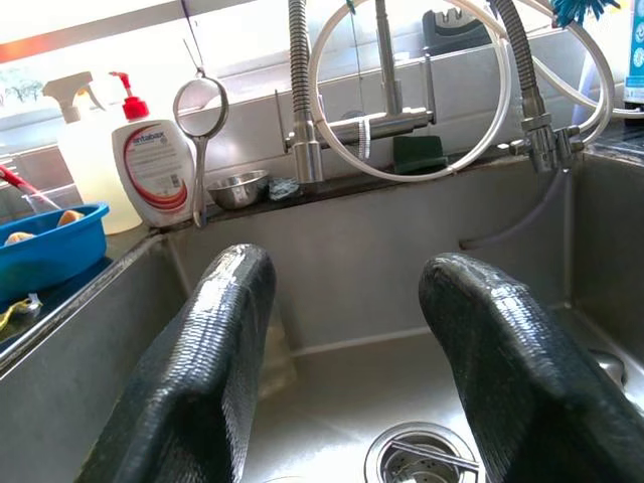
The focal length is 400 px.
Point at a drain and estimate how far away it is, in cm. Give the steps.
Pixel: (423, 452)
Endpoints: (367, 451), (472, 451)
Size in the image = 472 - 367 = 105 px
Actual size ~ 10.5 cm
Depth = focal length * actual size / size in the image = 400 * 10.5 / 105 = 40.0 cm
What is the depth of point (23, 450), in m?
0.265
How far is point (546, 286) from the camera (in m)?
0.542
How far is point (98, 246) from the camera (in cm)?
42.1
